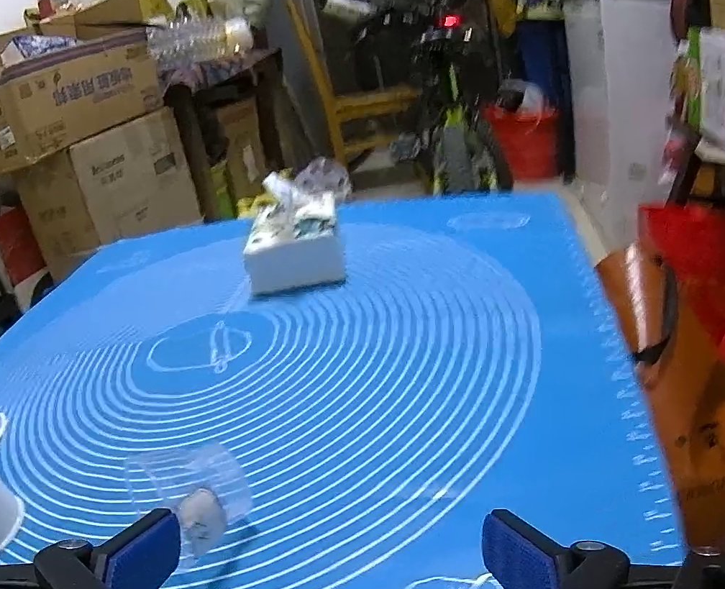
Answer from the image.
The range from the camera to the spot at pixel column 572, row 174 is 1964 mm.
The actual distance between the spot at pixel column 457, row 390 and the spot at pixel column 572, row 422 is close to 77 mm.
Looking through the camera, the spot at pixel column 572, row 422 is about 288 mm away.
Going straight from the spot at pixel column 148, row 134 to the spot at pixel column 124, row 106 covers 103 mm.
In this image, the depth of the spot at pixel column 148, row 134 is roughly 1241 mm.
